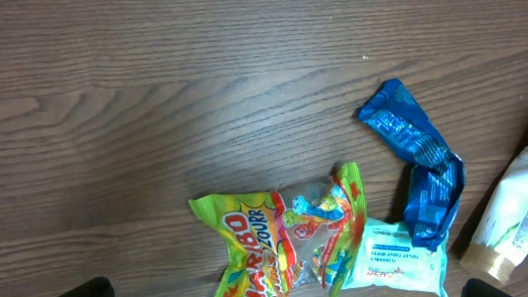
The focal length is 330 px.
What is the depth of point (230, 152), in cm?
32.5
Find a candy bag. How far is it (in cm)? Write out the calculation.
Location: (400, 266)
Opposite edges: (395, 288), (401, 222)
Size in pixels = √((401 − 395)² + (288 − 222)²) = 66 px
Physical size ≈ 7.0 cm
Depth = focal length × physical size ÷ size in pixels = 330 × 7.0 ÷ 66 = 35.0 cm
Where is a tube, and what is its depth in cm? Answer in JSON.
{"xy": [519, 214], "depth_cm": 34.9}
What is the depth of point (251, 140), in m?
0.328
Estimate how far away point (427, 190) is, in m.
0.328
